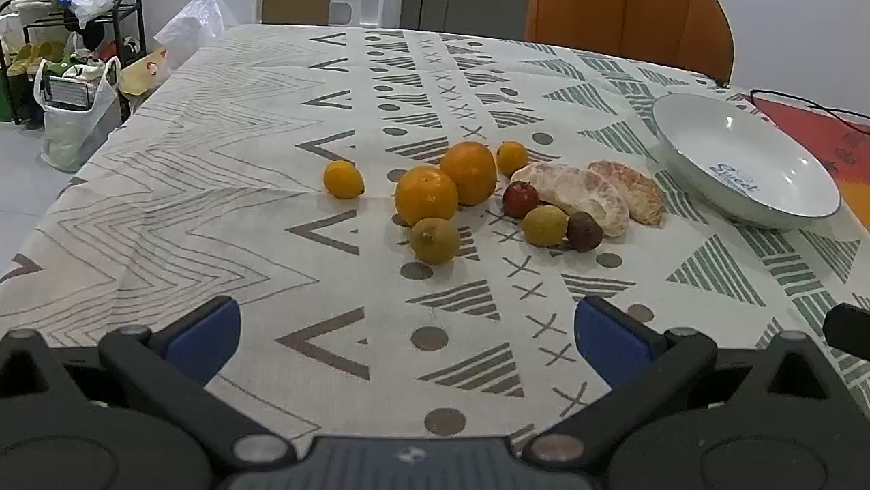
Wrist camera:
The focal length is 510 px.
**Question:** For the rack near 134,22, the stationary target, which direction must the yellow-green fruit near 436,239 be moved horizontally in the image?
**Answer:** left

**Question:** For a robot that picked up the red fruit near 521,198, which way would it carry it to reach the rack near 134,22, left or right in the frame?
**Answer:** left

**Question:** Is the yellow-green fruit near 436,239 broader than 50 mm? (Y/N)
**Answer:** N

**Question:** Left or right: which way does the yellow-green fruit near 436,239 travel to reach the empty white bowl near 756,140 in this shot?
**Answer:** right

**Question:** Depth relative to the camera, the dark fruit near 586,233 vs the empty white bowl near 756,140: closer or farther?
**Answer:** closer

**Question:** Pick the dark fruit near 586,233 as your reference: is the empty white bowl near 756,140 to the left or to the right in the frame?
**Answer:** right

**Question:** To bring the rack near 134,22 over to the empty white bowl near 756,140, does the robot need to move it down or up in the image?
**Answer:** down

**Question:** depth check: moving the dark fruit near 586,233 to the rack near 134,22, does it go closer to the camera or farther from it?
**Answer:** farther

